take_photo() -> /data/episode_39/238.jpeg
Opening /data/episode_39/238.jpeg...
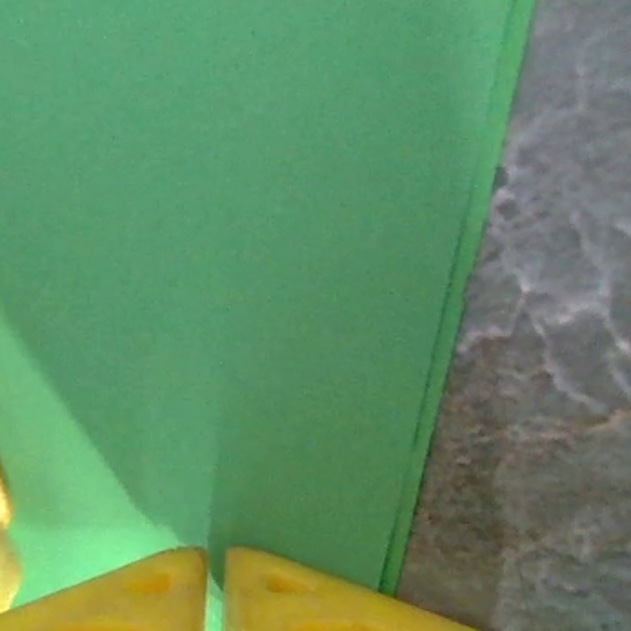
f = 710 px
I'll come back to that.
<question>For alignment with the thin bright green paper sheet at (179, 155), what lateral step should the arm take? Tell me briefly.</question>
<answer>Approximately 5 millimetres to the left.</answer>
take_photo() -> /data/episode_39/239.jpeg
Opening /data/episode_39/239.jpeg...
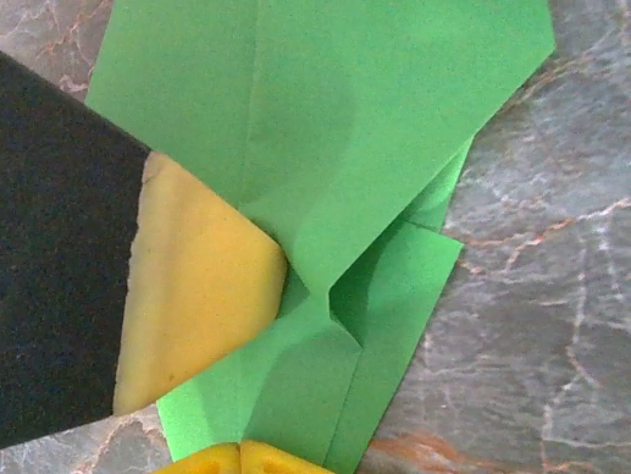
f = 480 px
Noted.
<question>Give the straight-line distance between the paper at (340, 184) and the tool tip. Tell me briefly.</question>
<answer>approx 57 millimetres</answer>
